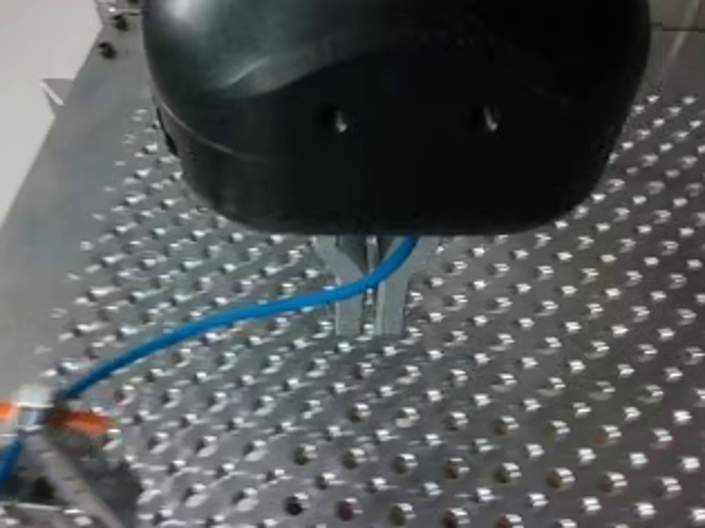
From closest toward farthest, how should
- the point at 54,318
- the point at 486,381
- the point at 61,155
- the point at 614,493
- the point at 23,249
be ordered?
1. the point at 614,493
2. the point at 486,381
3. the point at 54,318
4. the point at 23,249
5. the point at 61,155

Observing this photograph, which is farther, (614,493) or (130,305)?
(130,305)

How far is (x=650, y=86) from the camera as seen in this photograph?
41.3 cm

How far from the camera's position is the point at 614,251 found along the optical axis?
340 millimetres

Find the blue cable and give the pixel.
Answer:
(209, 323)

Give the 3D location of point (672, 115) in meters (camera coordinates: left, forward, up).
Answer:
(-0.182, 0.400, 0.084)

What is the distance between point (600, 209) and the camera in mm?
356

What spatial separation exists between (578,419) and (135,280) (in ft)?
0.702

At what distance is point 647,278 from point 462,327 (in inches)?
3.66

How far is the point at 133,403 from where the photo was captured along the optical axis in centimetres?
29.2

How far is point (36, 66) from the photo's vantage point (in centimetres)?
46.0

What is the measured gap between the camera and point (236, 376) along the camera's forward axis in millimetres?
301

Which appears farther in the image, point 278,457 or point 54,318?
point 54,318

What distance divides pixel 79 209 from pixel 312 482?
0.197 metres

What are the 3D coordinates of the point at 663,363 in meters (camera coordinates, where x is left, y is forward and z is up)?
(-0.135, 0.303, -0.043)

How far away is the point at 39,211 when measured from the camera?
360mm

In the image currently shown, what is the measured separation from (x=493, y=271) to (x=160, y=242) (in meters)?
0.169

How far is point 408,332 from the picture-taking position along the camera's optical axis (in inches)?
12.41
